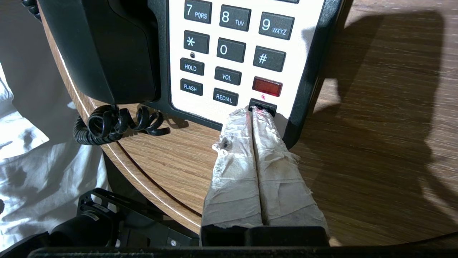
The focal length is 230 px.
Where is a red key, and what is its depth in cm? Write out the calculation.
Pixel: (266, 86)
Endpoints: (253, 82), (281, 90)
Apparent size = √((281 - 253)² + (90 - 82)²) = 29 px
Actual size ≈ 1.4 cm
Depth = focal length × actual size / apparent size = 230 × 1.4 / 29 = 11.1 cm
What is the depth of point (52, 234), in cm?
40.6
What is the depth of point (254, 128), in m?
0.106
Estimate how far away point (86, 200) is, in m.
0.500
